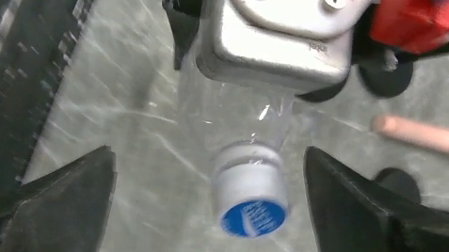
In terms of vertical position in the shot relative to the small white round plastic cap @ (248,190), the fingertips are further up.
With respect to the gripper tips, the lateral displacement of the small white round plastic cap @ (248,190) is 1.6 cm right.
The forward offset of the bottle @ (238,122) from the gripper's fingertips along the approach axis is 1.5 cm.
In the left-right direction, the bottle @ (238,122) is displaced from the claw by 1.2 cm right.
